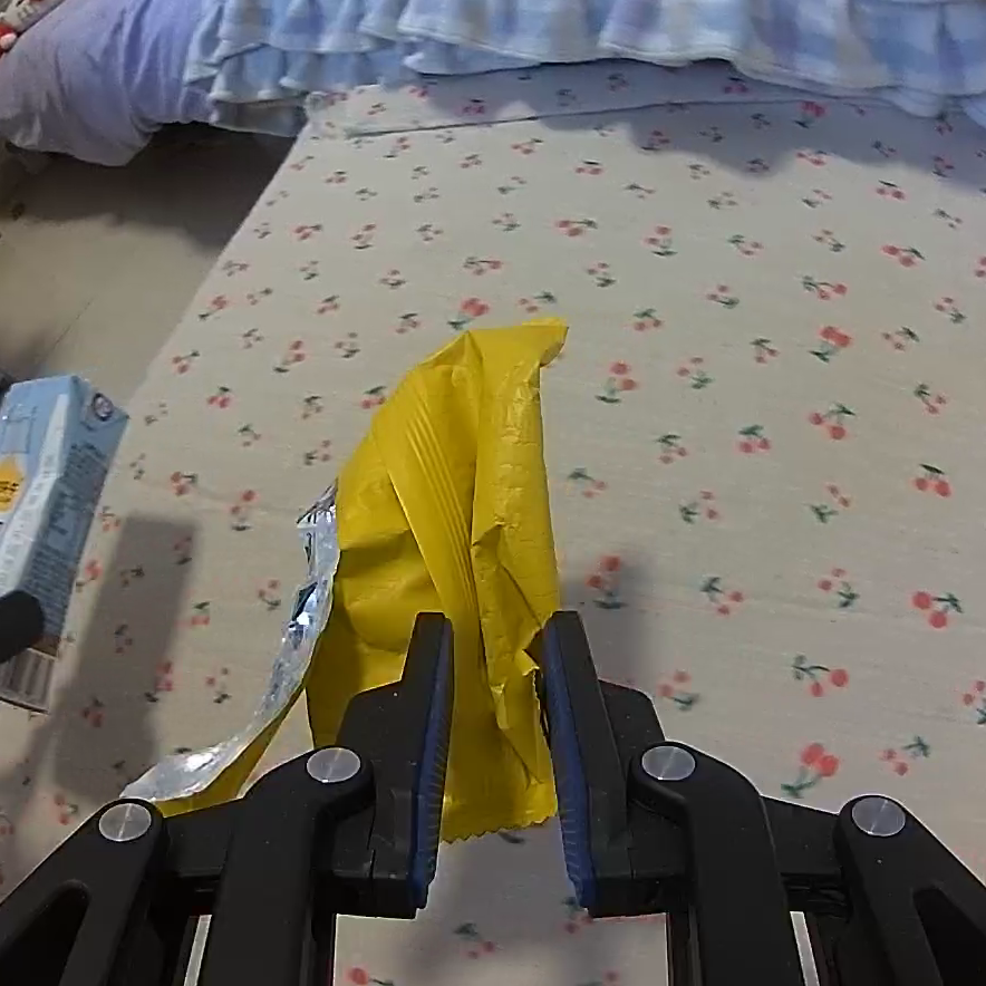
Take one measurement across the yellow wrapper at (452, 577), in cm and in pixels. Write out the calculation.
Actual span ~ 4.4 cm
Edges: (336, 575), (557, 580)
Apparent span = sqrt((557 - 336)**2 + (580 - 575)**2) = 221 px
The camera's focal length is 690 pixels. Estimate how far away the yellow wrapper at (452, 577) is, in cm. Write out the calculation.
Distance = focal length * actual span / apparent span = 690 * 4.4 / 221 = 13.7 cm
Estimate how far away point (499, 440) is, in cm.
13.4
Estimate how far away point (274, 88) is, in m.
0.47
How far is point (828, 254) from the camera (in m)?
0.27
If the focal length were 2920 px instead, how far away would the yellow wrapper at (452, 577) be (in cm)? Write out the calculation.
Distance = focal length * actual span / apparent span = 2920 * 4.4 / 221 = 58.1 cm
